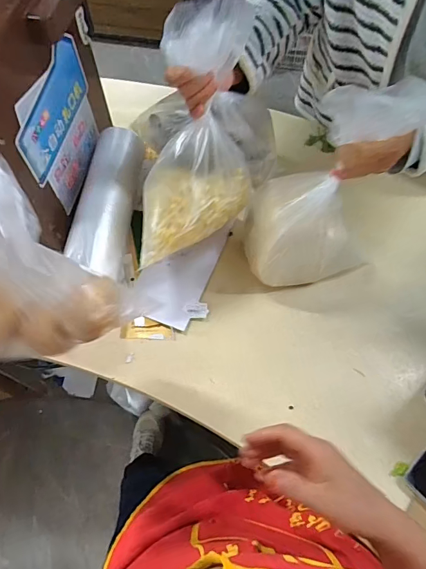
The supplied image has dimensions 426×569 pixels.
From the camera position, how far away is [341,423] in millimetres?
614

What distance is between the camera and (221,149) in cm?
61.1

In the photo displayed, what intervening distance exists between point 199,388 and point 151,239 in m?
0.247

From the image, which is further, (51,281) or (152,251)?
(152,251)

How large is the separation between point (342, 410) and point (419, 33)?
571mm

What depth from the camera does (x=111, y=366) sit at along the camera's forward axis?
2.111 ft

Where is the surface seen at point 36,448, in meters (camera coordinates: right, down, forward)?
(-0.577, 0.534, 1.286)

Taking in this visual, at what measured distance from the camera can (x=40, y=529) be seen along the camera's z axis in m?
1.216

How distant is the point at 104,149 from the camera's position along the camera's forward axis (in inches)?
29.71

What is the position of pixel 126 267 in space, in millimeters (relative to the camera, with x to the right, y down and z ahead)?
(-156, -31, 718)

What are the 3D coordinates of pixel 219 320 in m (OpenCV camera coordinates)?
(0.010, 0.062, 0.681)

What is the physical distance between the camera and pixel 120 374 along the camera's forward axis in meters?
0.642

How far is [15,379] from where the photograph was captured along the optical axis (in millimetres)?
1274

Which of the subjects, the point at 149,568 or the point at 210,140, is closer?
the point at 149,568

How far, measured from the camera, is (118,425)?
4.282 feet

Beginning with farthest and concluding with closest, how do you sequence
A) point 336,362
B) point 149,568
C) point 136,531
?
1. point 336,362
2. point 136,531
3. point 149,568

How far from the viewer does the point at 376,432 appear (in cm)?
60.8

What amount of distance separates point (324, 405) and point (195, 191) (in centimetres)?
38.3

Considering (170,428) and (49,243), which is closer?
(49,243)

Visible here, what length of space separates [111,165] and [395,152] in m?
0.474

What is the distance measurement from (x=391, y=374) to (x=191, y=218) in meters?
0.409

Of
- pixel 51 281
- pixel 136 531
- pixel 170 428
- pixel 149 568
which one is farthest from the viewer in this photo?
pixel 170 428

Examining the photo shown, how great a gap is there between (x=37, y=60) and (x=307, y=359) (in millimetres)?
595
